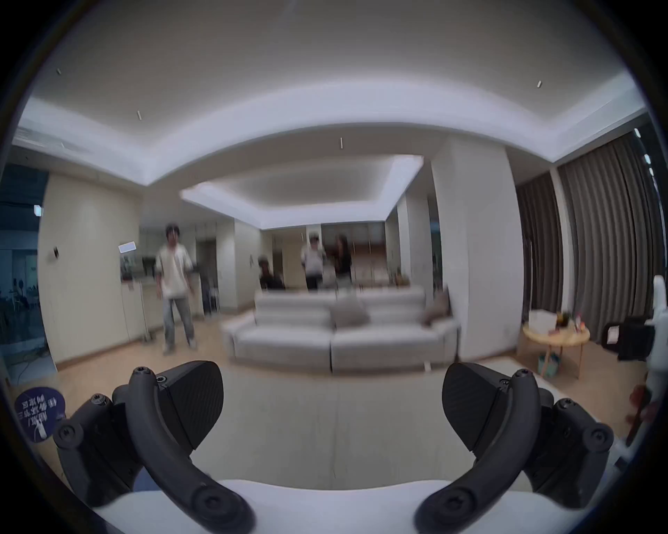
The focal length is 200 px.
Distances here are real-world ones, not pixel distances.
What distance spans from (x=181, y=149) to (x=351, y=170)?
2.17 m

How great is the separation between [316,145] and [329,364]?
7.147 feet

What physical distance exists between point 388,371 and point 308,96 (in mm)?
2755

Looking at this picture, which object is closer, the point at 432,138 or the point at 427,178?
the point at 432,138

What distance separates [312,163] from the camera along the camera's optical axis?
2.05 metres

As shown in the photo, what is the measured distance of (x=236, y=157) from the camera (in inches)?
67.02

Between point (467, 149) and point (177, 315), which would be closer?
point (467, 149)

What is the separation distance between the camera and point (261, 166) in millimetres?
1957

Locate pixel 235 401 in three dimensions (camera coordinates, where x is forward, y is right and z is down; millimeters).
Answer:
(830, -539, 731)

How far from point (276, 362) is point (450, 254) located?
2248mm

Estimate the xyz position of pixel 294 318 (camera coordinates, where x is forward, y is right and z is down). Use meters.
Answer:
(2.541, -0.533, 0.680)

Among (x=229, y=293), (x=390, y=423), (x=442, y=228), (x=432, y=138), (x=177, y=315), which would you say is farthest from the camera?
(x=229, y=293)

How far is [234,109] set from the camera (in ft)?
4.41

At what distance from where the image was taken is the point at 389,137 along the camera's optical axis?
157.3cm

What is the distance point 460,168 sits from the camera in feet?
5.24

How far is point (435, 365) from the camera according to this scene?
1669mm

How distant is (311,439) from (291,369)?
56.03 inches

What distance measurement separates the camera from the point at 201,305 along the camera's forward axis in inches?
151.45

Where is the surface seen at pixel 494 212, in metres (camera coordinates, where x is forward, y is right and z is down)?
(1.539, 1.635, -0.570)

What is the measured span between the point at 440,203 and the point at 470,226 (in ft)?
1.98

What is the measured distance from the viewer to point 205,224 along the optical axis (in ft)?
12.46

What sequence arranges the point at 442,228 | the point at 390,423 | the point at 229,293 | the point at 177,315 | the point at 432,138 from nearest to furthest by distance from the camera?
the point at 390,423
the point at 432,138
the point at 442,228
the point at 177,315
the point at 229,293

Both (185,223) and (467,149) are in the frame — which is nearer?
(467,149)
